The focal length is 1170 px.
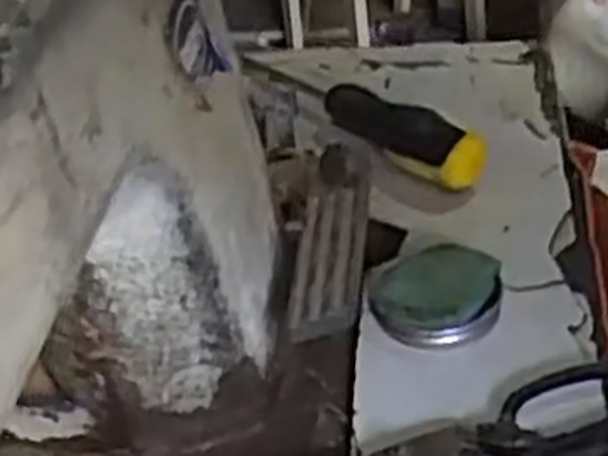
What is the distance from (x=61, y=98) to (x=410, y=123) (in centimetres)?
31.7

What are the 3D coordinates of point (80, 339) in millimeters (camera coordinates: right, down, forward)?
(-78, 39, 408)

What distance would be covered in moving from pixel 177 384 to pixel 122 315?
4.4 cm

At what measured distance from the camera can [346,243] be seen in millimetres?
458

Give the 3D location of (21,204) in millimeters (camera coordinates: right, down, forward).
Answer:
(-61, -5, 254)

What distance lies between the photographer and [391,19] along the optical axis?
222.1cm

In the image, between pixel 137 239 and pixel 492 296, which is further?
pixel 492 296

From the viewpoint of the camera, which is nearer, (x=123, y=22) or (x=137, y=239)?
(x=123, y=22)

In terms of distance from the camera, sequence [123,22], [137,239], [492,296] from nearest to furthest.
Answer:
[123,22]
[137,239]
[492,296]

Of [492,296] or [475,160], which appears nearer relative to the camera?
[492,296]

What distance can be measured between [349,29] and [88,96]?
6.535 feet

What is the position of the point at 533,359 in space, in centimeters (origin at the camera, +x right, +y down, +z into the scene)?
(9.3, 5.3, 46.7)

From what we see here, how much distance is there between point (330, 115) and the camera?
63.0cm

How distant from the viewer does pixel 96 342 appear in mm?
409

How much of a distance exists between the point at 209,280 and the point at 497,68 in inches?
12.49

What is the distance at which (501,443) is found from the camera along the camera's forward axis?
0.423m

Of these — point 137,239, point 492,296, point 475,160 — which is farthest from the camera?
point 475,160

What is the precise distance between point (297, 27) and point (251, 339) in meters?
1.869

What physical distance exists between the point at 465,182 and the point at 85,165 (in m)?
0.297

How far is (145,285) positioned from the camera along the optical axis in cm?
39.8

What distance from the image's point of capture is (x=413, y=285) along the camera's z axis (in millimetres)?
484

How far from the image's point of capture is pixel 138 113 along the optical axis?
34.3 cm

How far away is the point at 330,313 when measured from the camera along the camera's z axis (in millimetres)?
425
